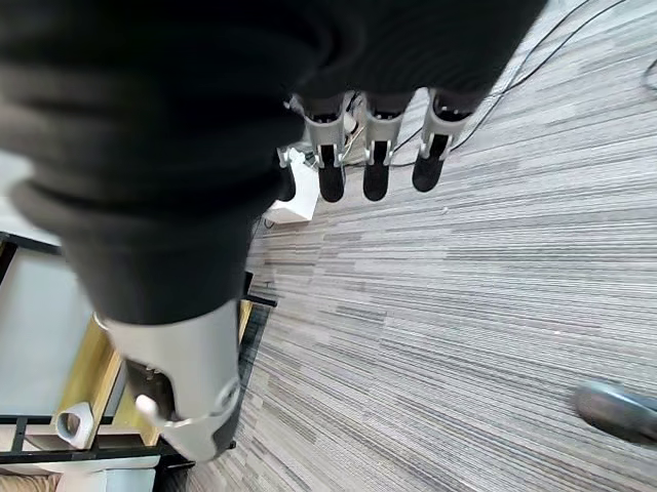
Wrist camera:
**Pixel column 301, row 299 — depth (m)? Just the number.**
1.167

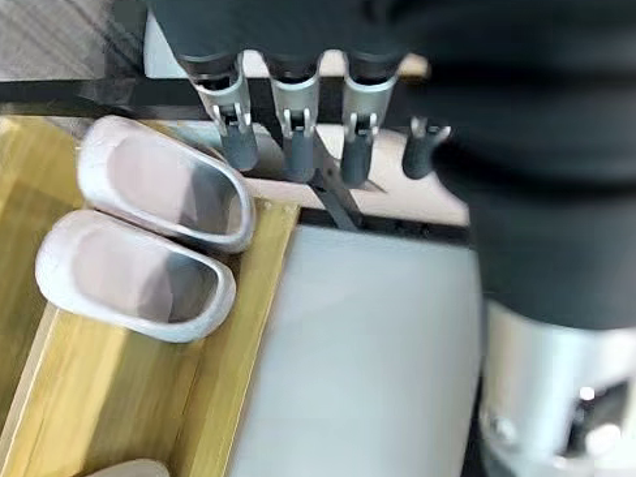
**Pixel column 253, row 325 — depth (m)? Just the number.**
0.521

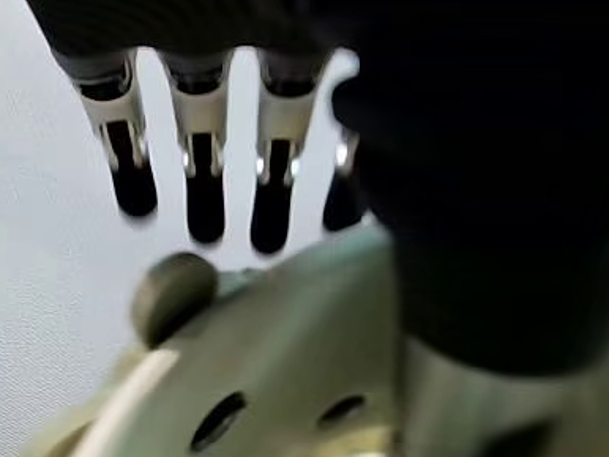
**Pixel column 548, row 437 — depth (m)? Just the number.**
0.073

